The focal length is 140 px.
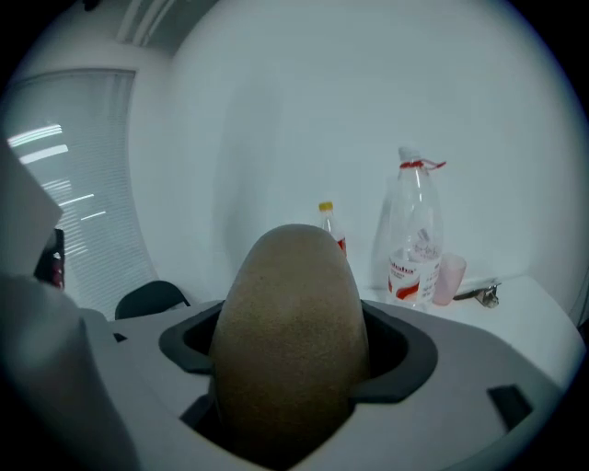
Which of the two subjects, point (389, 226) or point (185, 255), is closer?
point (389, 226)

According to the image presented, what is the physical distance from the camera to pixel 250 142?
370mm

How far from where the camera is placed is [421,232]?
21.3 centimetres

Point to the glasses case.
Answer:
[290,336]

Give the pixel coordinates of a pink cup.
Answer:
(450,279)

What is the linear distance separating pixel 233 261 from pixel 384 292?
1.869ft

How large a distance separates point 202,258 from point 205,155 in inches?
21.28

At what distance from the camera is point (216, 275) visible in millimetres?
672

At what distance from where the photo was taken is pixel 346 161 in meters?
0.280

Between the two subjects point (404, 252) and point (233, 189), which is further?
point (233, 189)

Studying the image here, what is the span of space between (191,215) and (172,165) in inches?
14.57

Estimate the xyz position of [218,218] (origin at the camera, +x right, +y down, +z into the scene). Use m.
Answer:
(-0.320, -0.061, 0.541)

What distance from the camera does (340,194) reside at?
310mm

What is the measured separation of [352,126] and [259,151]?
0.851 ft

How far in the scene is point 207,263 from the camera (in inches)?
26.83

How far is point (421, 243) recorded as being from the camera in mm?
210

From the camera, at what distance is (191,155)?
20.46 inches

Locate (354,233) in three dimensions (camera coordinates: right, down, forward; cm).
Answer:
(14.6, 0.0, 32.4)

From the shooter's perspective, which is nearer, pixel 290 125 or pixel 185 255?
pixel 290 125
